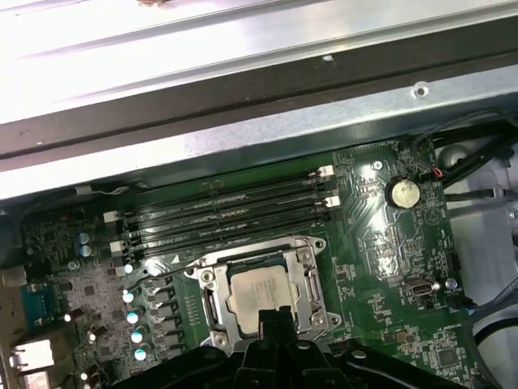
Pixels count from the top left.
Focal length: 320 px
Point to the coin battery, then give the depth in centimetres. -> x=402, y=194, 22.4 cm
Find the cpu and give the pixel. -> x=261, y=290
